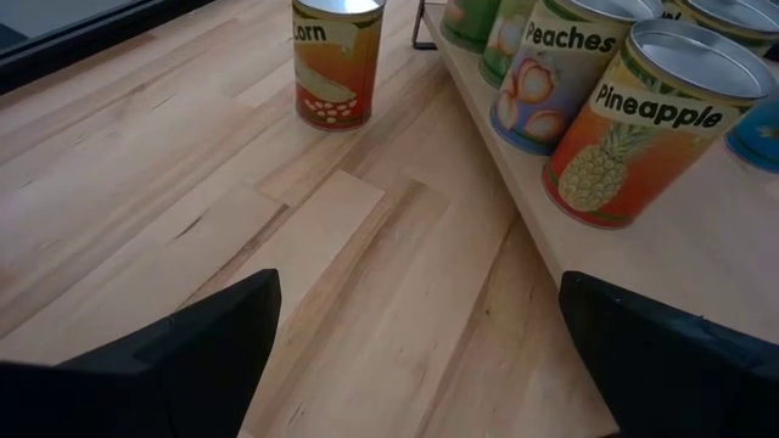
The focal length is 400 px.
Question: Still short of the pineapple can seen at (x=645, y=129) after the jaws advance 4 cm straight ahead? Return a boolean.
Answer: true

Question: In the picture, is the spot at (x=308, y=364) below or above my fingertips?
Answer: below

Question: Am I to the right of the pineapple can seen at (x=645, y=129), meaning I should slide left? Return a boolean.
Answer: false

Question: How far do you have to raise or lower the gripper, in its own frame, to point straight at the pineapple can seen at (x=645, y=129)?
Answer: 3.2 cm up

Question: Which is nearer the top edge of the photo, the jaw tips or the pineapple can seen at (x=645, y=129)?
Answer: the pineapple can seen at (x=645, y=129)

